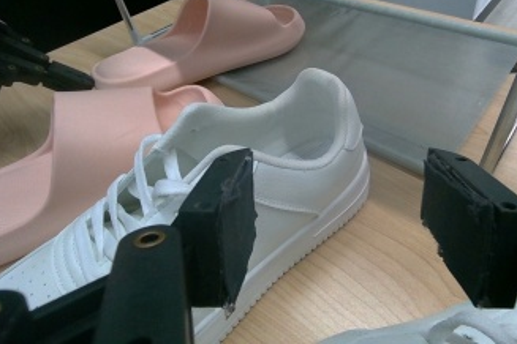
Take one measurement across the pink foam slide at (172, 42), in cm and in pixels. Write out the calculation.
True size ≈ 24.6 cm
Edge pixels: (93, 68), (289, 6)
Size in the image = √((289 - 93)² + (68 - 6)²) = 206 px
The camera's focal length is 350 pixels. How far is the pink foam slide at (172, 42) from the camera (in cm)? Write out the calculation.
Distance from the camera = focal length · true size / size in the image = 350 · 24.6 / 206 = 41.8 cm
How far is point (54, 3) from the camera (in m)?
1.01
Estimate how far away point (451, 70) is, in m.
0.39
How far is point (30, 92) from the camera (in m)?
0.43
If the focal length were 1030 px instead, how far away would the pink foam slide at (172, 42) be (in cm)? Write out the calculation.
Distance from the camera = focal length · true size / size in the image = 1030 · 24.6 / 206 = 123.0 cm
